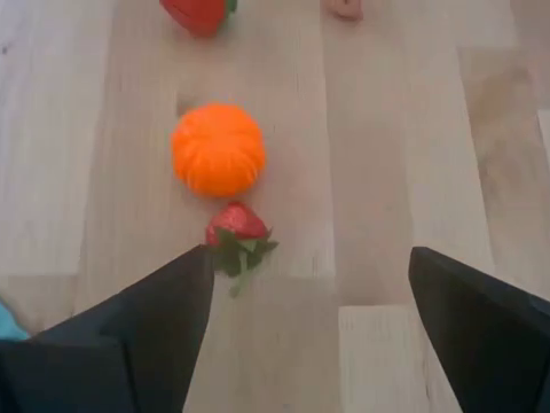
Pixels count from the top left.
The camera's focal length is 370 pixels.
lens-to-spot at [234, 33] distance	0.249 m.
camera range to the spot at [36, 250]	0.206 m.
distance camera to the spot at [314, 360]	0.196 m.
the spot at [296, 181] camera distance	0.223 m.
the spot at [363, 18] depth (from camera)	0.256 m.
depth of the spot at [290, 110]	0.235 m.
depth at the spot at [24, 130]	0.225 m.
